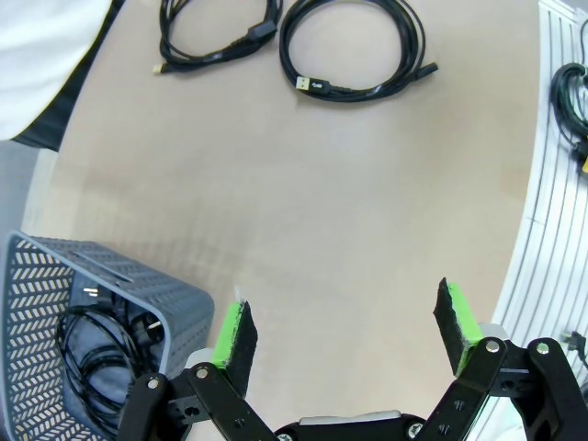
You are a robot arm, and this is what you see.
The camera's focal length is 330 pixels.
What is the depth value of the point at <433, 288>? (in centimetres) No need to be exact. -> About 33 cm.
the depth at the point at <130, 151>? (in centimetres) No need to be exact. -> About 37 cm.
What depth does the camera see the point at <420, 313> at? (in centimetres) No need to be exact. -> About 33 cm.
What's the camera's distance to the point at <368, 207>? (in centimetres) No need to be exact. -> About 34 cm.
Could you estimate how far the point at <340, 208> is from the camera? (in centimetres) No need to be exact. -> About 34 cm.
